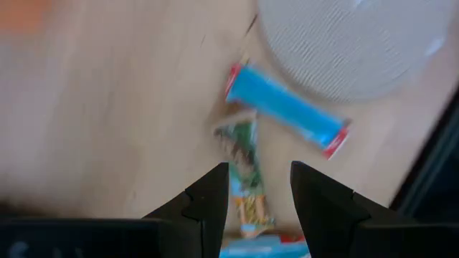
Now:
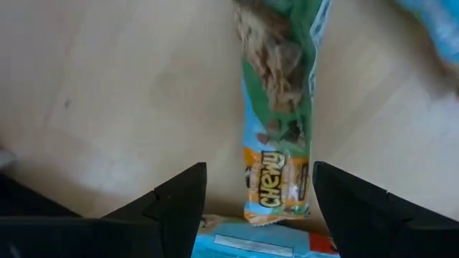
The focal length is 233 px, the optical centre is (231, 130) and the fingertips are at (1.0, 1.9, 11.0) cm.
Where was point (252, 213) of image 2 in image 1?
[245, 231]
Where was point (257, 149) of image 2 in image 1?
[238, 197]
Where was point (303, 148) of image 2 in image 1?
[261, 190]
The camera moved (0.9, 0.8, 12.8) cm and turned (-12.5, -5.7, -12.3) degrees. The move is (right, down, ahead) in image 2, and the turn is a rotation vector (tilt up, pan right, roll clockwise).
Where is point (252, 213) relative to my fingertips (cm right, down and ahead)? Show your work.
Match in image 1: (245, 231)
Lens distortion: small
Without the rotation = (245, 231) rotated by (12.5, 5.7, 12.3) degrees = (251, 179)
Parallax in y = 179 - 213 = -34 px
Pixels from centre = 179 - 130 = 49 px
Depth = (focal length · move down - pixels from centre · move ahead) / parallax = (233 · 0.8 - 49 · 12.8) / (-34) = (186.4 - 627.2) / (-34) = -440.8 / (-34) = 13.0 cm
Right of the camera = (x - centre x) · depth / focal length = (252 - 231) · 13.0 / 233 = 1.2 cm
Down from the camera = (y - centre y) · depth / focal length = (213 - 130) · 13.0 / 233 = 4.6 cm
From the fingertips = (right, down, depth) - fingertips = (1.2, 4.6, 13.0) - (1.0, 1.9, 11.0) = (0.2, 2.7, 2.0) cm
Between the fingers? no
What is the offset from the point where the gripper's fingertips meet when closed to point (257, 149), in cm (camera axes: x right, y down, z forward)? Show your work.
Match in image 1: (238, 197)
Lens distortion: small
Without the rotation = (238, 197) rotated by (12.5, 5.7, 12.3) degrees = (252, 147)
Parallax in x = 252 - 257 = -5 px, too small to triangulate
Depth ≈ 11.9 cm
Right of the camera = (x - centre x) · depth / focal length = (257 - 231) · 11.9 / 233 = 1.3 cm
Down from the camera = (y - centre y) · depth / focal length = (149 - 130) · 11.9 / 233 = 1.0 cm
From the fingertips = (right, down, depth) - fingertips = (1.3, 1.0, 11.9) - (1.0, 1.9, 11.0) = (0.3, -0.9, 0.9) cm
Between the fingers? maybe
